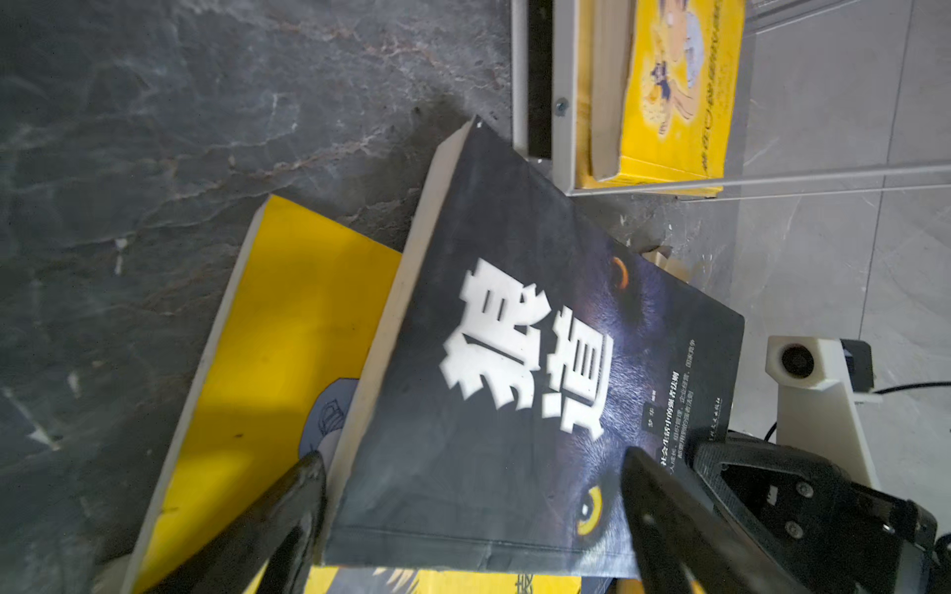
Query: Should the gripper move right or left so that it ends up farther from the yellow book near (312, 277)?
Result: right
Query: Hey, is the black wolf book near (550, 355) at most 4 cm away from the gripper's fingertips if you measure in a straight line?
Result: no
